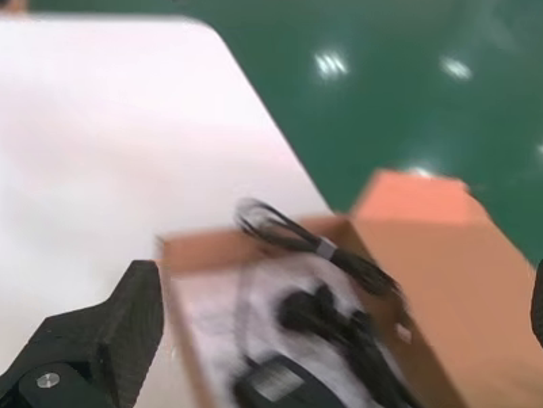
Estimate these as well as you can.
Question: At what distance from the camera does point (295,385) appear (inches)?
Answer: 17.2 in

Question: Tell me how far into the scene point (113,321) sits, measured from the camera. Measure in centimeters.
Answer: 11.9 cm

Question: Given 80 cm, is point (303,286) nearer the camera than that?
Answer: Yes

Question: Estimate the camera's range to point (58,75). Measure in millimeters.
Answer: 676 mm

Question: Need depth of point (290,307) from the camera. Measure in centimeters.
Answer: 49.9 cm

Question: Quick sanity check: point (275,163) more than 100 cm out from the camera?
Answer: No

